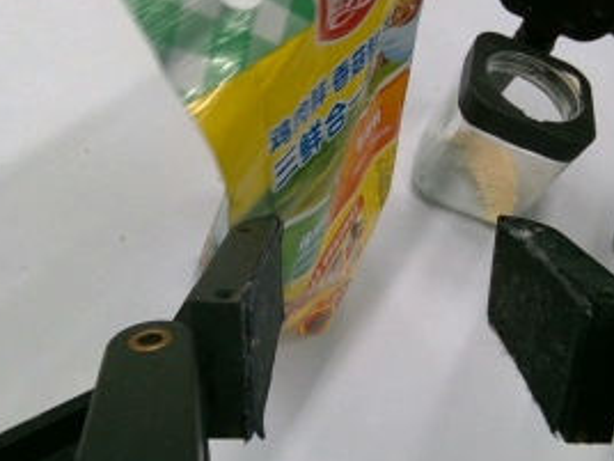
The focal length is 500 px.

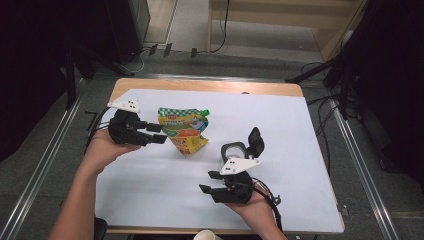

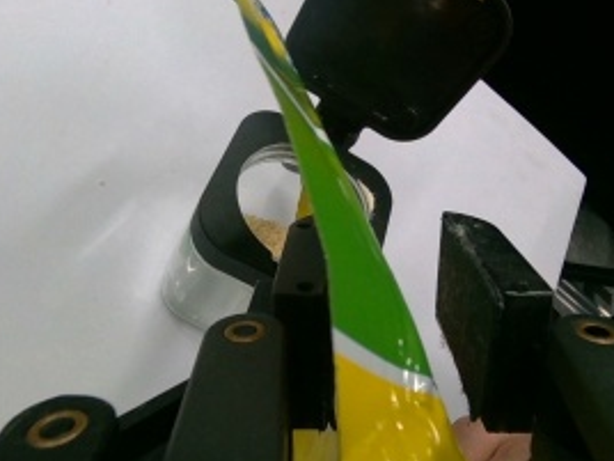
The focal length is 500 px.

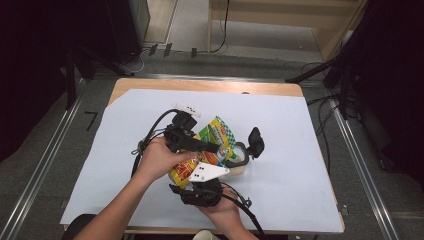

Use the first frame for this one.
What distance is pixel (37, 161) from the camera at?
0.267 metres
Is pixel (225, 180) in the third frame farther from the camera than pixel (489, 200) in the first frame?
nope
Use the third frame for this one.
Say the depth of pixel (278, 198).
0.297 metres
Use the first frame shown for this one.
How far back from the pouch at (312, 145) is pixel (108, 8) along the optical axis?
0.217 metres
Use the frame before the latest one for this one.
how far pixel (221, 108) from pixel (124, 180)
0.079 metres
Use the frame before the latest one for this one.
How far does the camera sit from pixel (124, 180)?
0.263 metres
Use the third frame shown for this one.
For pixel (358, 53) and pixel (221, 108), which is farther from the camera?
pixel (221, 108)
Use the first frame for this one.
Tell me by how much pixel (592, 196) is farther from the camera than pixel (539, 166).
0.091 metres
